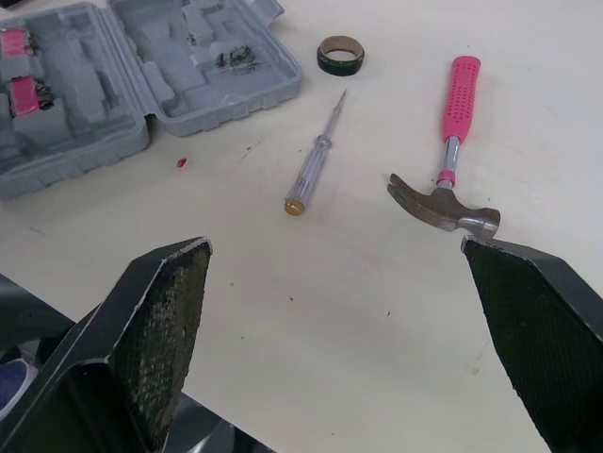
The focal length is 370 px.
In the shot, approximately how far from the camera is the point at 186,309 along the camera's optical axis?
83 mm

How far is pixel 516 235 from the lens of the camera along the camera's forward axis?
240mm

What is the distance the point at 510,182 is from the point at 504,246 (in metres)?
0.209

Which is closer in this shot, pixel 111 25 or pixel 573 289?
pixel 573 289

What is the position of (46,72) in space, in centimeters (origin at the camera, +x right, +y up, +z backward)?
(-22.1, 13.4, -31.6)

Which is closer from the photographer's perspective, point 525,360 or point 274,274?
point 525,360

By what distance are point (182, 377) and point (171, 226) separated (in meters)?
0.176

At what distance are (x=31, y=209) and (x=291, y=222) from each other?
17.5 centimetres

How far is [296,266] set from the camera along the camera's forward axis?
0.229 m

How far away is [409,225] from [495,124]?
128 millimetres

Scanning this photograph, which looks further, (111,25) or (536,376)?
(111,25)

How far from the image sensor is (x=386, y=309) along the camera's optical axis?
212mm

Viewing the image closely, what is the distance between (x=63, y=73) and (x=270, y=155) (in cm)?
20.2

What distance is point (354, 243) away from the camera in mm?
237

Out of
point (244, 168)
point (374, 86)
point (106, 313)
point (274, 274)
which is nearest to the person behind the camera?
point (106, 313)

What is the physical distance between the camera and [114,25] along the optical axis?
33.7 cm

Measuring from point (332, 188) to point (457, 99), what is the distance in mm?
132

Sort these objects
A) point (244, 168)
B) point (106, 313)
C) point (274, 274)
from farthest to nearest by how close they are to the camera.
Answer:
point (244, 168) > point (274, 274) > point (106, 313)

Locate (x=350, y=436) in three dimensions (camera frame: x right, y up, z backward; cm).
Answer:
(2.3, -10.2, -17.7)

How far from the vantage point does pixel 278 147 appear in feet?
0.928

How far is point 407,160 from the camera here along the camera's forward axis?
0.275m

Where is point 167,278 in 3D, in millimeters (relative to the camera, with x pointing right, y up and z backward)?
(-26, -10, -72)

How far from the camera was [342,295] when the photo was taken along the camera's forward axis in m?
0.218
